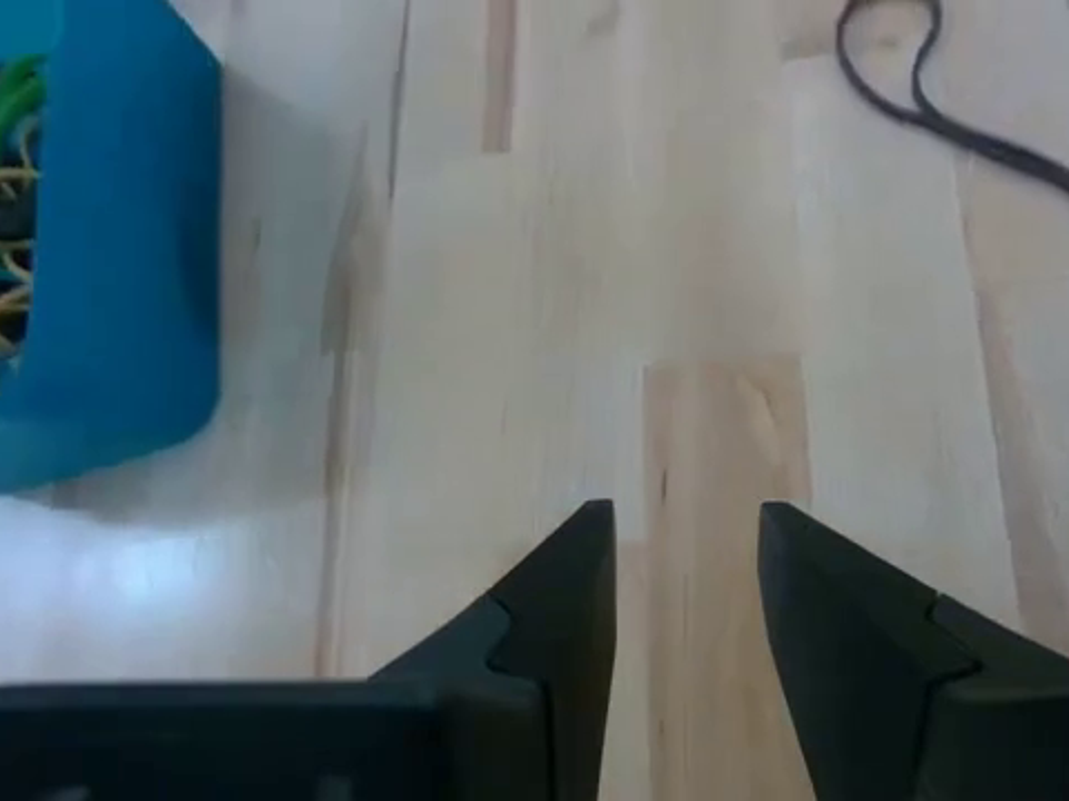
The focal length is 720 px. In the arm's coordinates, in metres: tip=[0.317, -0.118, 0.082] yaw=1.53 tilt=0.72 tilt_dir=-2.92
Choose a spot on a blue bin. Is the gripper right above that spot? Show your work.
Blue bin: at (105, 399)
Going straight down, the gripper lands at: (734, 585)
Gap right in the image: about -0.172 m
Gap up in the image: about 0.051 m
Image right, in the arm's axes = (cos(yaw), sin(yaw)) = (cos(1.53), sin(1.53)) = (0.041, 0.999)
Image up, in the arm's axes = (-sin(yaw), cos(yaw)) = (-0.999, 0.041)
Move = gap right * image right + gap up * image up = -0.172 * (0.041, 0.999) + 0.051 * (-0.999, 0.041) = (-0.058, -0.170) m
Target = tip + move = (0.317, -0.118) + (-0.058, -0.170) = (0.259, -0.288) m
Distance to move = sqrt((-0.058)^2 + (-0.170)^2) = 0.180 m
Lined up (within 0.02 m)? 0.180 >= 0.02, so no
